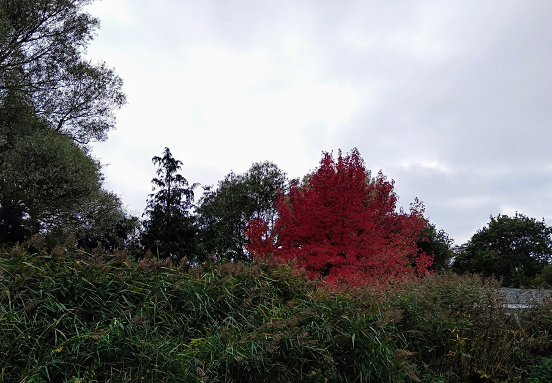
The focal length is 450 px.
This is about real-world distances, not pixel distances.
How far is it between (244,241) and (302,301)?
2859 centimetres

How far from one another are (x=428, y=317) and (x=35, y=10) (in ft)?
51.7

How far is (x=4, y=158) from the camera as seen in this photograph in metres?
14.7

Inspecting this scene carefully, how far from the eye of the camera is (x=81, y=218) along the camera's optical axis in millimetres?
16994

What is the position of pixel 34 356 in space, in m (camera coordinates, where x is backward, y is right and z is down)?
(-4.97, -2.69, 1.84)

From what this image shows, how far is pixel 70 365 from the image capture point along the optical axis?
499cm

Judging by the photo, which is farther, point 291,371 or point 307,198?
point 307,198

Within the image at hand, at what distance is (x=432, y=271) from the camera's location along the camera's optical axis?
1132cm

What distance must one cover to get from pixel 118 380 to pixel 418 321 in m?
4.74

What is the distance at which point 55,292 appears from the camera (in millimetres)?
5629

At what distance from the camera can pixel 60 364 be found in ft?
16.3

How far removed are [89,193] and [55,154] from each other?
1865mm

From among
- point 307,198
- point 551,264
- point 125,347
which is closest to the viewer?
point 125,347

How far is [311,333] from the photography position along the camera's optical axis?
20.1ft

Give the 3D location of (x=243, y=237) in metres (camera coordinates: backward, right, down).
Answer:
(-37.60, -2.69, 3.83)

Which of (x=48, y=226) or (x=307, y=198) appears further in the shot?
(x=48, y=226)

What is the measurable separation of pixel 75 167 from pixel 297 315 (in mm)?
11909

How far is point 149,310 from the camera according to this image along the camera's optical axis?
5.77 metres

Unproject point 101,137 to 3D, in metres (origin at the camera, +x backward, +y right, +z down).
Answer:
(-19.15, -7.46, -2.28)

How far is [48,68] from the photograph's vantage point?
16197 mm

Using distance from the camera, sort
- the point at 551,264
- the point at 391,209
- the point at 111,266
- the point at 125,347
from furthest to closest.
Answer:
the point at 551,264, the point at 391,209, the point at 111,266, the point at 125,347

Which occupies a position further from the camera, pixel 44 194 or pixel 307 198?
pixel 44 194

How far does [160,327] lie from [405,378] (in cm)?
349
